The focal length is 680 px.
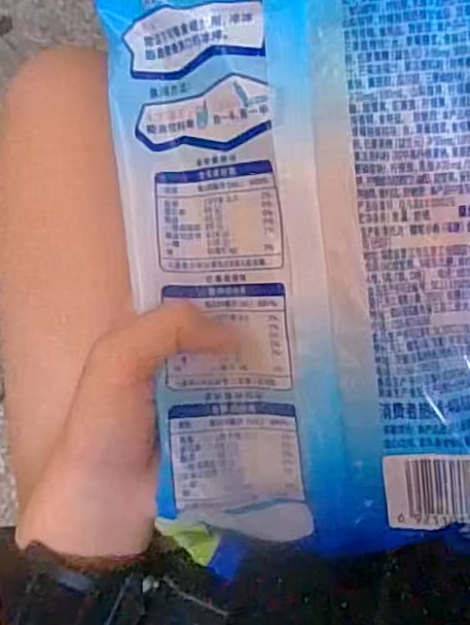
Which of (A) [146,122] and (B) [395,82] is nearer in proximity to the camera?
(B) [395,82]

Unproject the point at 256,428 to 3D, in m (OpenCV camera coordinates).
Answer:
(0.009, 0.046, 0.276)

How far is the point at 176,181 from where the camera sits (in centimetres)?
28.1

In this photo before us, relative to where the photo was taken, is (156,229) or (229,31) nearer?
(229,31)

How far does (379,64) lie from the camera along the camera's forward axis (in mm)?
242

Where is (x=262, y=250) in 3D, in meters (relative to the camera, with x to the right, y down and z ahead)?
(0.011, -0.024, 0.264)

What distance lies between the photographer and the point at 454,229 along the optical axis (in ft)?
0.817

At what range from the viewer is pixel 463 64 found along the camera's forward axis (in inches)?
9.32

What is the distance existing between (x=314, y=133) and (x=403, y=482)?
5.45 inches

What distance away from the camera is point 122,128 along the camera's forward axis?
0.285 metres

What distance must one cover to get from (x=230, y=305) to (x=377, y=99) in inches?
3.86

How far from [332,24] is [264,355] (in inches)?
5.01

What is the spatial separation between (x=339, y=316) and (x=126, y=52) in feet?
0.457

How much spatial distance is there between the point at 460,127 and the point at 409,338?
0.264ft

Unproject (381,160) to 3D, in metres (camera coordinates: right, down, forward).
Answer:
(0.055, -0.056, 0.247)

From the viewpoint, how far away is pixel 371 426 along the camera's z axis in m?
0.260

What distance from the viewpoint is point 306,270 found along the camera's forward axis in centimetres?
25.4

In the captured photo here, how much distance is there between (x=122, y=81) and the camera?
28.4 cm

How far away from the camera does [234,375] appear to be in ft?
0.907

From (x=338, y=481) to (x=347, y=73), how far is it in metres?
0.157
